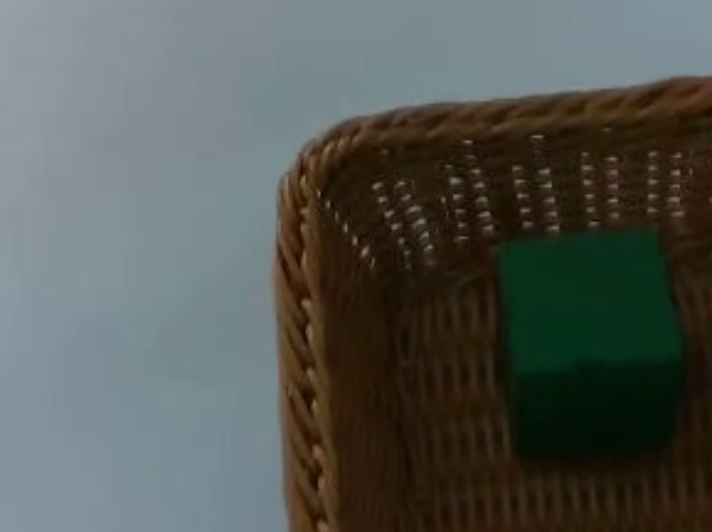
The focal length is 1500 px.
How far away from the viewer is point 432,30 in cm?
59.8

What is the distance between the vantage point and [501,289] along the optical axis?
44.4cm

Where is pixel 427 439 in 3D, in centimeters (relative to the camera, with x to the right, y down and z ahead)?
(2.3, 5.5, 47.3)

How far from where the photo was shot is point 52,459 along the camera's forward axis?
49.0 cm

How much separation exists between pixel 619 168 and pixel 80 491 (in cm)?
20.3

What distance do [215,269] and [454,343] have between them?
0.10 m

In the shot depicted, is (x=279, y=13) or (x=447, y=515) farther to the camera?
(x=279, y=13)

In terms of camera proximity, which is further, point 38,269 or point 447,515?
point 38,269

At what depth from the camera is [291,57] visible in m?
0.59

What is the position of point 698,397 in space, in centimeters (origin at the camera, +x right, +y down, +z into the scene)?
(10.9, 4.2, 47.4)

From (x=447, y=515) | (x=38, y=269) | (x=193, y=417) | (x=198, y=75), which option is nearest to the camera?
(x=447, y=515)

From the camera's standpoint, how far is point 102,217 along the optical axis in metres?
0.55

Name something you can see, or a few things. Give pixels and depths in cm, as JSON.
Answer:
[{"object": "green cube", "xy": [590, 343], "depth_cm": 42.7}, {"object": "wicker basket", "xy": [323, 501], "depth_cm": 40.1}]

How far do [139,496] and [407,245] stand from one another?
0.12 m

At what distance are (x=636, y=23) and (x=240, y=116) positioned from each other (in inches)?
6.23

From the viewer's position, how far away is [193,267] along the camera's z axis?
535mm

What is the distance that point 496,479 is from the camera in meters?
0.46

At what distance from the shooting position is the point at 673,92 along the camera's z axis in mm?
481
